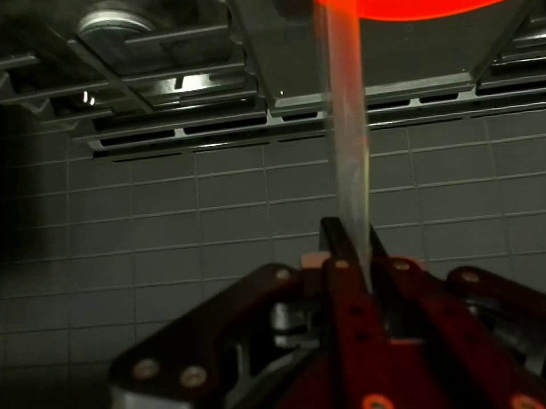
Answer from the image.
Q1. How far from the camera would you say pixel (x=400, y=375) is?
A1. Maybe 2.9 inches.

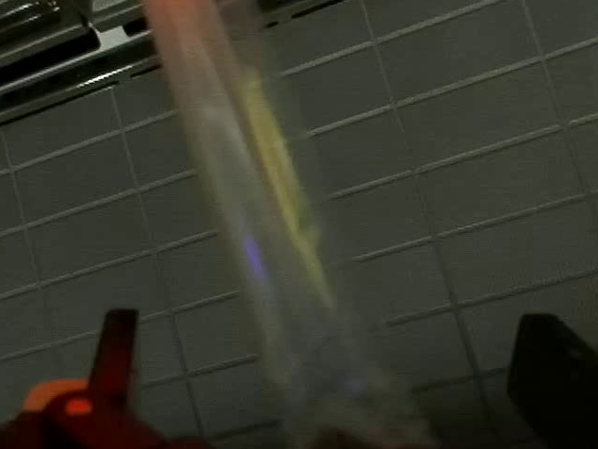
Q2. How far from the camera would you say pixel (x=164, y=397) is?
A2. Maybe 19.6 inches.

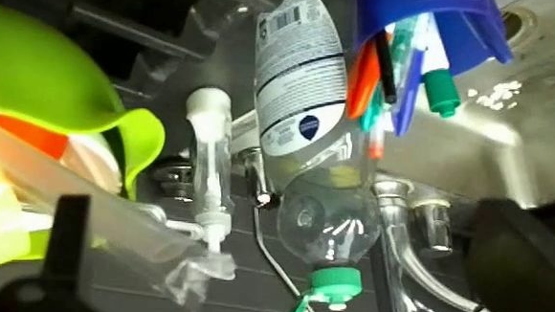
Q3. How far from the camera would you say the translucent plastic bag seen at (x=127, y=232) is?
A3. Maybe 8.0 inches.

